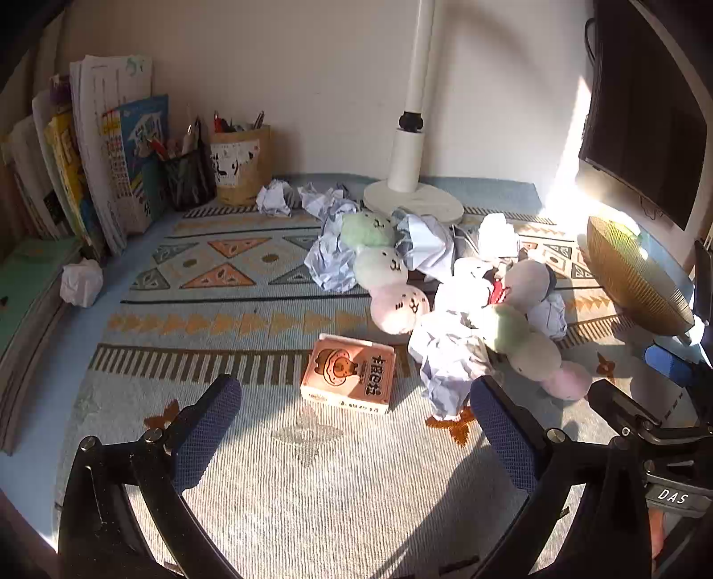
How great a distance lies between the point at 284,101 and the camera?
354 mm

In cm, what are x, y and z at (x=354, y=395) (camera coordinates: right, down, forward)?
(0.1, 5.9, 15.8)

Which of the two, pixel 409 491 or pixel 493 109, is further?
pixel 493 109

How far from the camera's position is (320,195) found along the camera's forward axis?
34.2cm

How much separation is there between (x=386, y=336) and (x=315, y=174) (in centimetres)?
35.4

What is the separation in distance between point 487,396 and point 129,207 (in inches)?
18.22

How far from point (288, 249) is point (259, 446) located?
0.702 ft

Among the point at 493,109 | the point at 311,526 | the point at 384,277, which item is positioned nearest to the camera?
the point at 311,526

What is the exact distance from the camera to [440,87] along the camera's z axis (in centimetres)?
35.0

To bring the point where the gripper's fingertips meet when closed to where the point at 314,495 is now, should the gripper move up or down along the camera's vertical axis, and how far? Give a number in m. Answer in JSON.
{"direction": "down", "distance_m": 0.079}

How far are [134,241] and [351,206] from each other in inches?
12.99

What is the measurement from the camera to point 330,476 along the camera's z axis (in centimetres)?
13.6

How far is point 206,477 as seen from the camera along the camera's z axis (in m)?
0.123

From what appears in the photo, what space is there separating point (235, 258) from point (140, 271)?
0.438ft

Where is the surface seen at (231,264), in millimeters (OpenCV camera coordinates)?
(-133, -36, 276)

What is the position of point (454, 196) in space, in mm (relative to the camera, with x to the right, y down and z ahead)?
(186, -185, 452)

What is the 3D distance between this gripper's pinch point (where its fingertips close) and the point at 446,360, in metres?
0.060

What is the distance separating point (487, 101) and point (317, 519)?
605 mm

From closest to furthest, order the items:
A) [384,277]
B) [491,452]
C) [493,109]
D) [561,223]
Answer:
[491,452] < [384,277] < [493,109] < [561,223]

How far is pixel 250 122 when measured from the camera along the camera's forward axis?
1.209ft

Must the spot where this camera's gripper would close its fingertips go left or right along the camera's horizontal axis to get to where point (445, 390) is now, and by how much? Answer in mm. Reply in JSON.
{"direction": "right", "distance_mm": 53}

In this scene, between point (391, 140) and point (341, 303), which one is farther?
point (391, 140)

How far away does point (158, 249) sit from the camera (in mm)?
294

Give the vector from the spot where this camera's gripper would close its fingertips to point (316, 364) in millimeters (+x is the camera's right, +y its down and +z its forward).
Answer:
(-23, 9, 41)

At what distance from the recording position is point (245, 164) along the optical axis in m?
0.337

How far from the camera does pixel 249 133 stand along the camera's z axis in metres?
0.313
